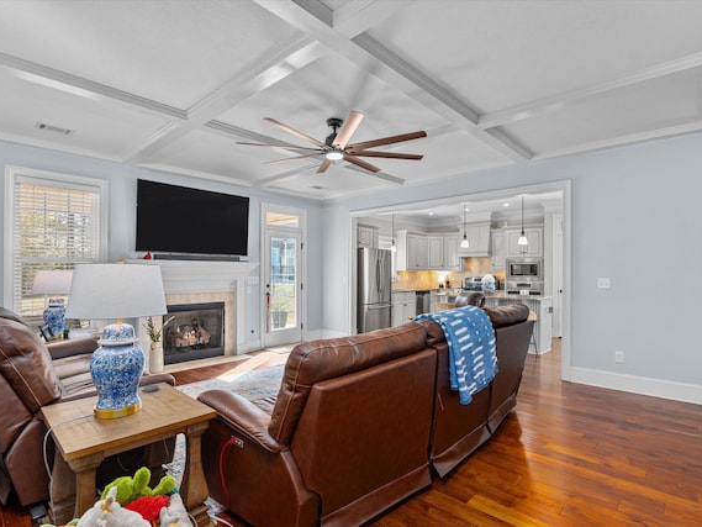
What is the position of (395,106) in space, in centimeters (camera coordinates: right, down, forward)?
(38, -136, 338)

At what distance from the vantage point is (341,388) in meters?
1.61

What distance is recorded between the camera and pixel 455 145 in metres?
4.42

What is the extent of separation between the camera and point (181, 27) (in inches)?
91.5

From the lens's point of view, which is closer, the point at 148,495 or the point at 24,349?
the point at 148,495

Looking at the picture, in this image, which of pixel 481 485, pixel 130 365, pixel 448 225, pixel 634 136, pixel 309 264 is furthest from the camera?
pixel 448 225

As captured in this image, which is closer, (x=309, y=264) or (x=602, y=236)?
(x=602, y=236)

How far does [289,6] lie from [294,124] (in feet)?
5.81

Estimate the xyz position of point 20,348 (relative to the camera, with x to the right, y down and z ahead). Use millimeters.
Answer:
(-1629, 420, 1915)

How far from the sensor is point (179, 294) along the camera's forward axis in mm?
5313

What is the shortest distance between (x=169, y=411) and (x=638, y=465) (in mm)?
2897

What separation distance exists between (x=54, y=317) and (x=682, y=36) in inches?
216

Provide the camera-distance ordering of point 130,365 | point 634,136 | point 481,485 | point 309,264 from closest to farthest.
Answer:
point 130,365
point 481,485
point 634,136
point 309,264

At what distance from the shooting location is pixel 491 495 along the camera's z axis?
220 centimetres

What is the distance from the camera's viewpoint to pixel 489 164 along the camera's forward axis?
5.13 metres

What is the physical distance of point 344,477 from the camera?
1765 millimetres

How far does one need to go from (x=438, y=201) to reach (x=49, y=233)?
193 inches

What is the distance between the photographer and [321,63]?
8.82 ft

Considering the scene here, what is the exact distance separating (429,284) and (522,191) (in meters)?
5.13

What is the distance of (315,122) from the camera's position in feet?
12.3

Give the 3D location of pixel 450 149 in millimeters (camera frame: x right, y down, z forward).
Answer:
(1173, -1333, 4588)

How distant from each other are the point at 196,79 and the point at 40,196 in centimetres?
271

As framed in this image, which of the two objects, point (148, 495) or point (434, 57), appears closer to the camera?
point (148, 495)
